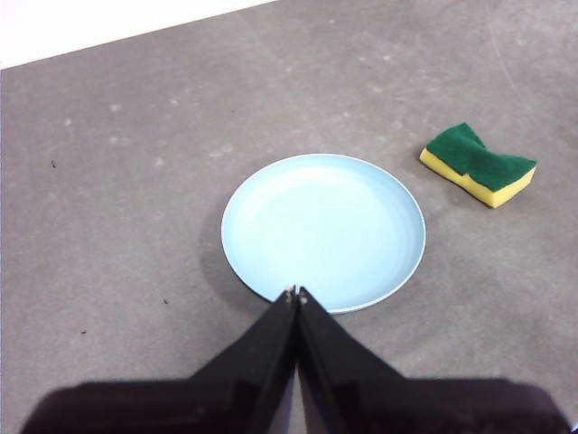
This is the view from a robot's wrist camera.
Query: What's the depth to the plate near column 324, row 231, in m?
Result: 0.426 metres
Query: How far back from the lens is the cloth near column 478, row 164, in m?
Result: 0.448 metres
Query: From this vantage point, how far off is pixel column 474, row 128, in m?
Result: 0.539 metres
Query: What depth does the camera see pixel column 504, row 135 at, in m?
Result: 0.530 metres
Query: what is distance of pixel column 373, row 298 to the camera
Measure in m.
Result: 0.360 metres
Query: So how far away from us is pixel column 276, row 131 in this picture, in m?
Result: 0.543 metres
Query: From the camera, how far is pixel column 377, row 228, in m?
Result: 0.425 metres
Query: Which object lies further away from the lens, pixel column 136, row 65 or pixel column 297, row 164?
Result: pixel column 136, row 65
